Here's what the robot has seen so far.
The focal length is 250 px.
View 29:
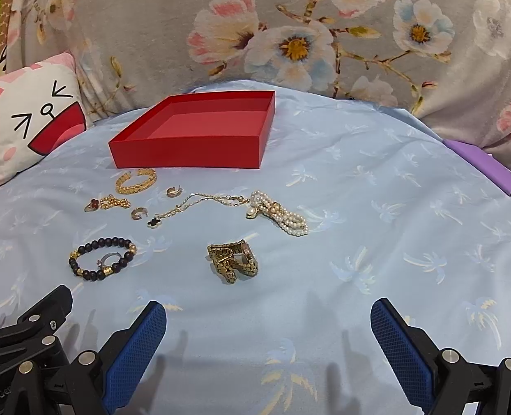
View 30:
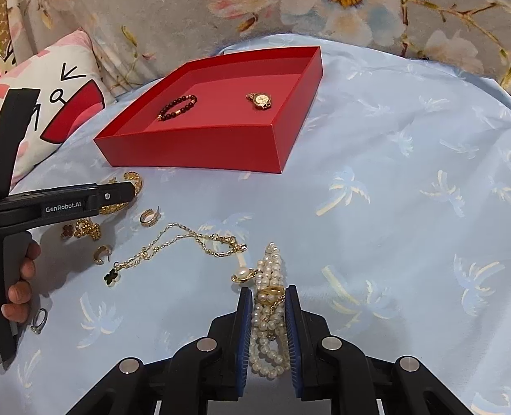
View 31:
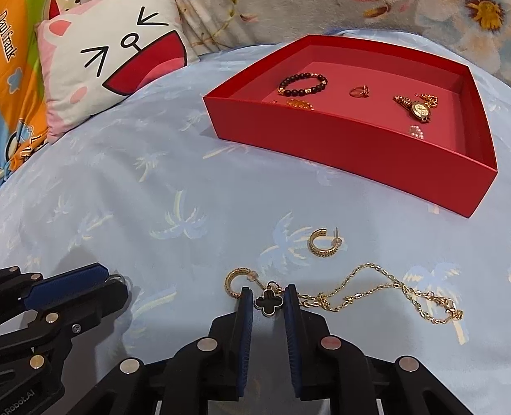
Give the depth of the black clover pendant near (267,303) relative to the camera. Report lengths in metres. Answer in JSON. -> {"answer_m": 0.122}
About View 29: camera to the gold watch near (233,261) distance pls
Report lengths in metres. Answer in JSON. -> {"answer_m": 0.188}
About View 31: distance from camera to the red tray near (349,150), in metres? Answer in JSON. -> {"answer_m": 0.171}
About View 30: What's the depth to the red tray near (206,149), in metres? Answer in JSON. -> {"answer_m": 0.223}
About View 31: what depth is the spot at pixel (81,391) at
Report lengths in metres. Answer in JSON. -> {"answer_m": 0.092}
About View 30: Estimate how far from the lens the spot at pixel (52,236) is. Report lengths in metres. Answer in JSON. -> {"answer_m": 0.221}
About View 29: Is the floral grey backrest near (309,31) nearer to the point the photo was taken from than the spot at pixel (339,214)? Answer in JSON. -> {"answer": false}
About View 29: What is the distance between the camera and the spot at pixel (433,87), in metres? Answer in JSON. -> {"answer_m": 0.481}
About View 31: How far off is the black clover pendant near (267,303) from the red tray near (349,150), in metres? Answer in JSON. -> {"answer_m": 0.120}
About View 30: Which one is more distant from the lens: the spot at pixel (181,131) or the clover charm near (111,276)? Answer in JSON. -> {"answer": "spot at pixel (181,131)"}
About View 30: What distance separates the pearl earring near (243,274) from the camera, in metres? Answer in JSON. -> {"answer_m": 0.147}
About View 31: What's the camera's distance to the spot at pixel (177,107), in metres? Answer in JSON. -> {"answer_m": 0.338}
